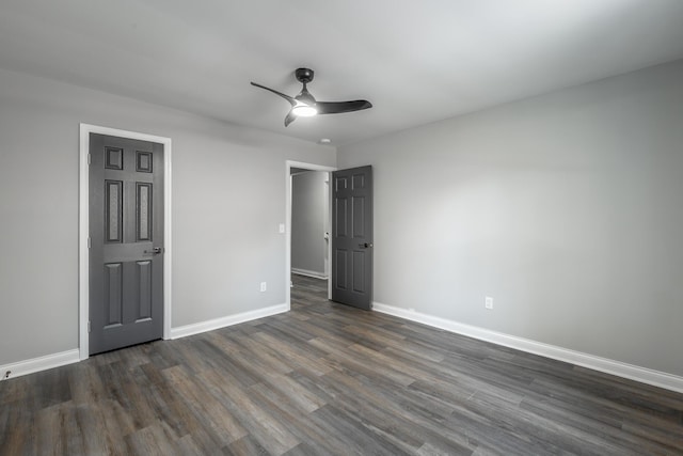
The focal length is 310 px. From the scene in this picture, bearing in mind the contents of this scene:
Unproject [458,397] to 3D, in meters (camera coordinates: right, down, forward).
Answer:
(0.88, 1.27, 2.32)

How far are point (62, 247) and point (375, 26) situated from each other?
3.23 meters

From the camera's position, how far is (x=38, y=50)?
7.44 ft

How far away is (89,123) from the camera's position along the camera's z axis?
2922mm

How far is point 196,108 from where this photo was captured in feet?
11.1

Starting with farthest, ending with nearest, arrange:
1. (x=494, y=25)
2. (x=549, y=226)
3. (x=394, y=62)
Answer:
(x=549, y=226) → (x=394, y=62) → (x=494, y=25)

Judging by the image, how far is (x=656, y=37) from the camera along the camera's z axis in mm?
2109

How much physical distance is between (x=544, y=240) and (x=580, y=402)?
140cm

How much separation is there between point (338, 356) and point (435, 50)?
2.76m

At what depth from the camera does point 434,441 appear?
1.85 meters

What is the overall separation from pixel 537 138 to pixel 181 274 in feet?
13.3

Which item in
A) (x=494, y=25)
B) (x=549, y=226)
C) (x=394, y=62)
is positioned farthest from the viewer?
(x=549, y=226)

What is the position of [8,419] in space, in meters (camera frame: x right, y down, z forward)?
(-2.20, 1.26, 2.04)

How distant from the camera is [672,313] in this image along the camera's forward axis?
95.4 inches

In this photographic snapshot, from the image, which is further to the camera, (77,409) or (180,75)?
(180,75)

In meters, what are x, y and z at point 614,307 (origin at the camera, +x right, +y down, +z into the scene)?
(2.35, 0.68, 2.67)

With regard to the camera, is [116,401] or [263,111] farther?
[263,111]

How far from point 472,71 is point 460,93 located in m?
0.44

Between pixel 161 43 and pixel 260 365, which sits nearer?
pixel 161 43

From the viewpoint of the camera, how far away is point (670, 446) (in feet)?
5.96

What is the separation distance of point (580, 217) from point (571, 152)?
61cm

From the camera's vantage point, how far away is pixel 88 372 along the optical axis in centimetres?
268

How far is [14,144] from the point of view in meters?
2.60
